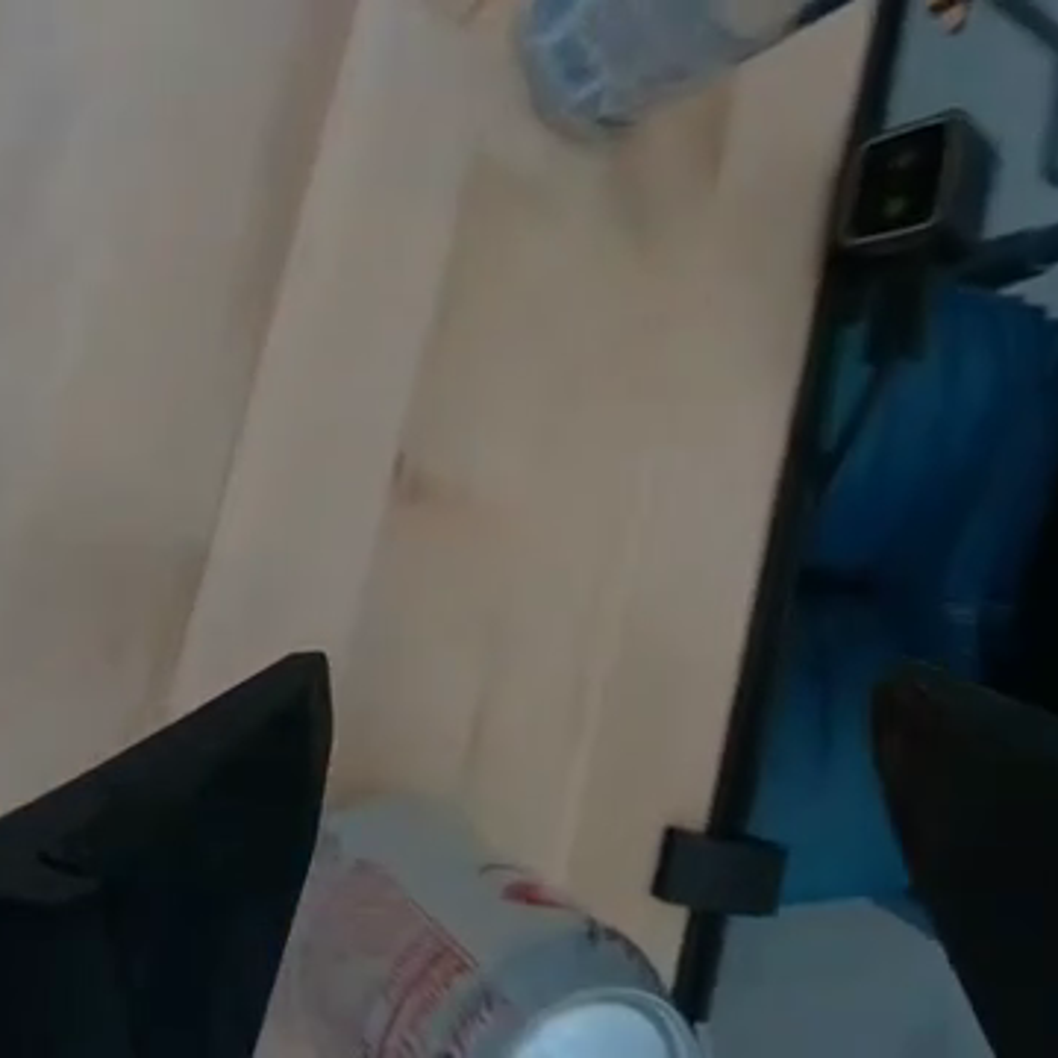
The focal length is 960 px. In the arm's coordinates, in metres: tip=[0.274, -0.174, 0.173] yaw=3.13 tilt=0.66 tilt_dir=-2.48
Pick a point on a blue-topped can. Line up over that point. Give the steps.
Blue-topped can: pixel (615, 54)
Where the gripper would land: (230, 631)
Error right in the picture ≈ 0.092 m
Error up in the picture ≈ 0.164 m
Picture right, in the arm's axes = (cos(yaw), sin(yaw)) = (cos(3.13), sin(3.13)) = (-1.000, 0.012)
Picture up, in the arm's axes = (-sin(yaw), cos(yaw)) = (-0.012, -1.000)
Move = error right * picture right + error up * picture up = 0.092 * (-1.000, 0.012) + 0.164 * (-0.012, -1.000) = (-0.094, -0.163) m
Target = tip + move = (0.274, -0.174) + (-0.094, -0.163) = (0.180, -0.337) m
Distance to move = sqrt((-0.094)^2 + (-0.163)^2) = 0.188 m
Lined up before the move (within 0.02 m)? 0.188 >= 0.02, so no
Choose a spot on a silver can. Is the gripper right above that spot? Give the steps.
Silver can: pixel (451, 965)
Where the gripper would land: (230, 631)
Error right in the picture ≈ 0.028 m
Error up in the picture ≈ -0.070 m
Picture right, in the arm's axes = (cos(yaw), sin(yaw)) = (cos(3.13), sin(3.13)) = (-1.000, 0.012)
Picture up, in the arm's axes = (-sin(yaw), cos(yaw)) = (-0.012, -1.000)
Move = error right * picture right + error up * picture up = 0.028 * (-1.000, 0.012) + (-0.070) * (-0.012, -1.000) = (-0.027, 0.070) m
Target = tip + move = (0.274, -0.174) + (-0.027, 0.070) = (0.247, -0.104) m
Distance to move = sqrt((-0.027)^2 + 0.070^2) = 0.075 m
Lined up (within 0.02 m)? 0.075 >= 0.02, so no
